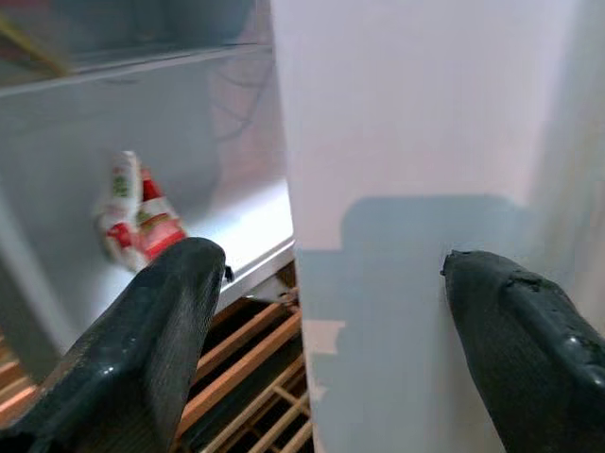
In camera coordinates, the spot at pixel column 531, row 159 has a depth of 9.4 centimeters.
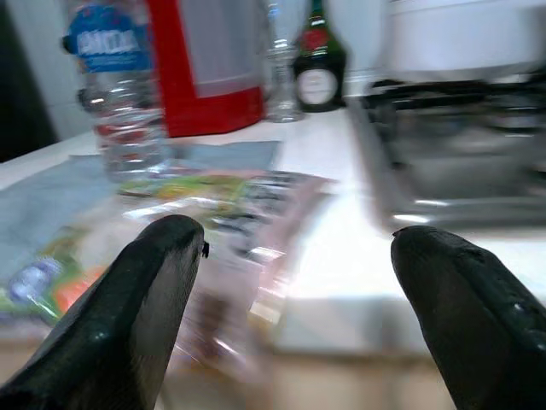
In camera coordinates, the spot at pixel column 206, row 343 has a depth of 12.9 centimeters.
